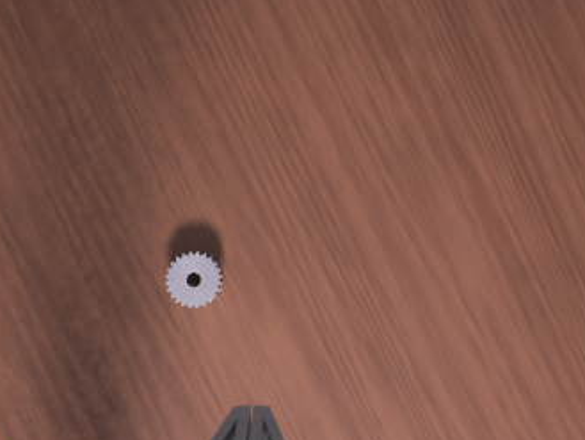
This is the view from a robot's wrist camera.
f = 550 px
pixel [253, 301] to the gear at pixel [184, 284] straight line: 5 centimeters.
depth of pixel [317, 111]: 38 centimeters.
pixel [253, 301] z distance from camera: 37 centimeters.
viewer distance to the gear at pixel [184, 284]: 35 centimeters.
